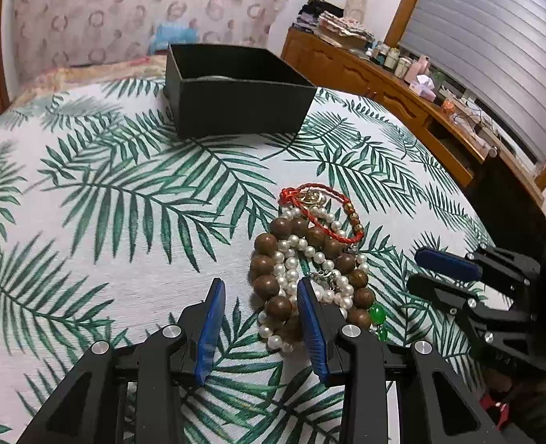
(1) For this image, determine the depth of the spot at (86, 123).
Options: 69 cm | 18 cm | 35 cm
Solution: 18 cm
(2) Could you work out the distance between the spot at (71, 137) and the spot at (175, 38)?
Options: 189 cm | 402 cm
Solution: 189 cm
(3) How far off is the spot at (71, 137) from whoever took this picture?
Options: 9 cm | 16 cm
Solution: 16 cm
